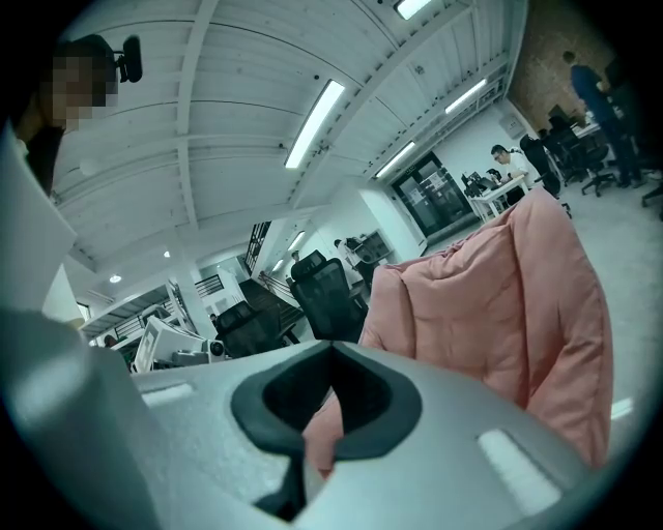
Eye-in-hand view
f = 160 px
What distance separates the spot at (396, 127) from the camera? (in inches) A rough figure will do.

101 inches

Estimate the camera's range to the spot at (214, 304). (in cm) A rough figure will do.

435 centimetres

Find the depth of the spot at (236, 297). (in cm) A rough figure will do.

394 centimetres

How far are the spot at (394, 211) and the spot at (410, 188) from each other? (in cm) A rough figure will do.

139 centimetres

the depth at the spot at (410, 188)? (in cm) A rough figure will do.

458 centimetres

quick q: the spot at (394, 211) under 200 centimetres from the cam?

no

